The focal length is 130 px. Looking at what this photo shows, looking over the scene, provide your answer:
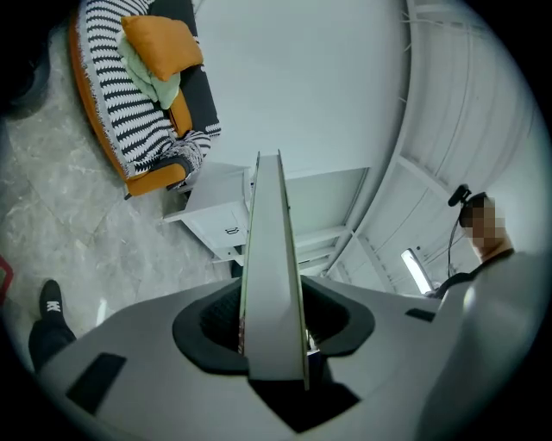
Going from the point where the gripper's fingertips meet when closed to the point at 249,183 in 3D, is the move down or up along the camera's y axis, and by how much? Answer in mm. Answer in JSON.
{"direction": "up", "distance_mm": 355}

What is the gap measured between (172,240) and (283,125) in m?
1.442

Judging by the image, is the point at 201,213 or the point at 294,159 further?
the point at 294,159

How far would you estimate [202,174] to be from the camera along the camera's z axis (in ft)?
3.950

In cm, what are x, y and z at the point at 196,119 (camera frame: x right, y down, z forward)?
(-57.6, -72.6, 73.9)

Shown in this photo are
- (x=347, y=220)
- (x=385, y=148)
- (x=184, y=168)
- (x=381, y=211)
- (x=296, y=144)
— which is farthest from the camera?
(x=347, y=220)

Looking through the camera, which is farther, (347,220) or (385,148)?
(347,220)

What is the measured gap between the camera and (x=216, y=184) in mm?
1148

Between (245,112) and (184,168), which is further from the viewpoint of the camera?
(245,112)

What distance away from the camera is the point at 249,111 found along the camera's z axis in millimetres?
881

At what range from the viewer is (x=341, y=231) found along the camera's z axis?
2.728m

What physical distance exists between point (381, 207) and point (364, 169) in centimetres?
80.8

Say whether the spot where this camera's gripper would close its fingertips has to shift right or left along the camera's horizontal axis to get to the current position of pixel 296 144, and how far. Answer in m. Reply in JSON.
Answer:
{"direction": "right", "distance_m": 0.208}

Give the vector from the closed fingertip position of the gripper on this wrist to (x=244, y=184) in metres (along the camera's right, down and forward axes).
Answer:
(-0.263, -0.334, 0.975)

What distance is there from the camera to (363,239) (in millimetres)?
2535

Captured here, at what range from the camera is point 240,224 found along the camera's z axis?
1156 mm

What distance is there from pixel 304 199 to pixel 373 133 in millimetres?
1283

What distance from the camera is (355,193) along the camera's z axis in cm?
208.7

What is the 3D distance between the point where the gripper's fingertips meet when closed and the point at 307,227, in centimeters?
257.6

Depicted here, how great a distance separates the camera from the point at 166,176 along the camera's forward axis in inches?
19.74

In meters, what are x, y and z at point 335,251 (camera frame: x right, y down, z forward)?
(1.781, 0.981, 3.487)

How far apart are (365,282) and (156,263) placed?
3926 mm

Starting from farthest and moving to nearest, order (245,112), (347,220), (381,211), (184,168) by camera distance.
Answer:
1. (347,220)
2. (381,211)
3. (245,112)
4. (184,168)

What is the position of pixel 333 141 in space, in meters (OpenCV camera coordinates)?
(0.630, -0.809, 1.204)

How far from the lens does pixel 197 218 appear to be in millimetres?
1006

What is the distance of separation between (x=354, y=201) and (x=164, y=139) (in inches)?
109.11

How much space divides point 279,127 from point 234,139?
0.422 meters
